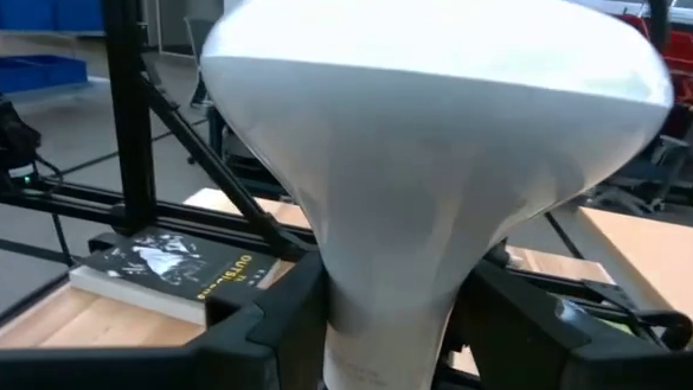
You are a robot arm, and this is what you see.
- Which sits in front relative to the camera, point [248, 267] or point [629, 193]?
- Point [248, 267] is closer.
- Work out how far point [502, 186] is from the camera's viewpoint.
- About 2.6 in.
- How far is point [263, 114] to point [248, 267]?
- The distance is about 18.5 in.
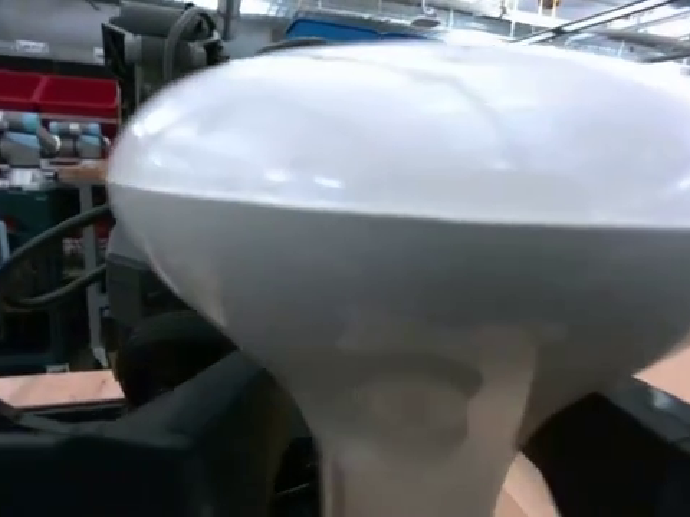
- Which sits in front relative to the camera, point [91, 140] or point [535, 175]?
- Point [535, 175] is closer.
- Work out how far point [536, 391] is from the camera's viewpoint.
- About 2.6 in.
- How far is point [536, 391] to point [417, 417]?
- The distance is about 0.7 in.
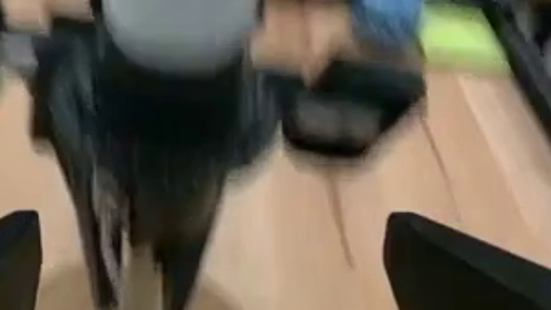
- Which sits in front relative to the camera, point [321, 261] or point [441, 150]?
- Point [321, 261] is closer.
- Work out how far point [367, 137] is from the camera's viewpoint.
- About 9.2 in.
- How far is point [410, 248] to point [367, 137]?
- The distance is about 5.2 in.
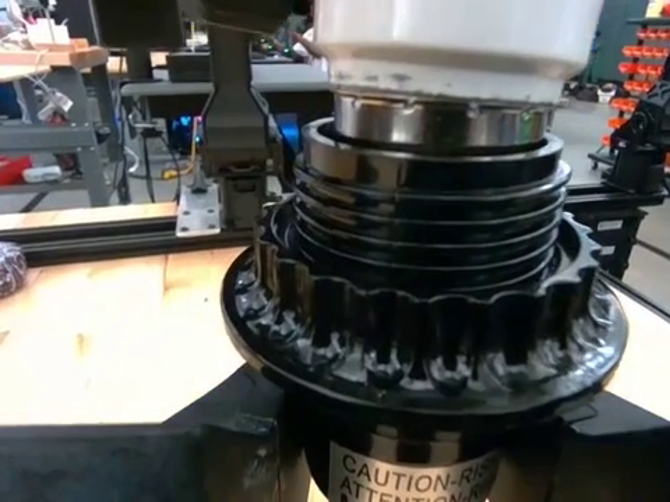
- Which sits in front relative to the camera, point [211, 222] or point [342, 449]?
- Point [342, 449] is closer.
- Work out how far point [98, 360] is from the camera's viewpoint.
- About 11.7 in.
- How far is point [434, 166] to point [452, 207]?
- The distance is about 0.2 in.
